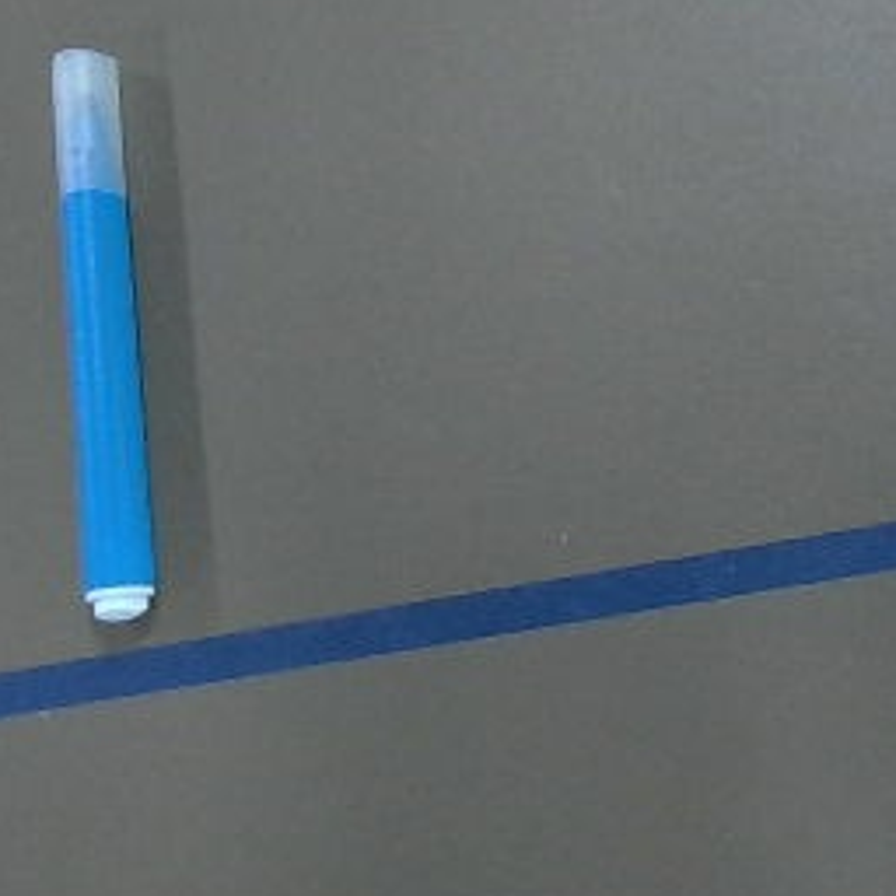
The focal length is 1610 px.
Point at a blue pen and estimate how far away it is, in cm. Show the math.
Location: (89, 113)
Edge pixels: (80, 49), (123, 621)
Size in the image = √((123 - 80)² + (621 - 49)²) = 574 px
True size ≈ 13.5 cm
Depth = focal length × true size / size in the image = 1610 × 13.5 / 574 = 37.9 cm
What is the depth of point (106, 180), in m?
0.376
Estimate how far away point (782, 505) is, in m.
0.348
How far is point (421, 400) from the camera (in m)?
0.364
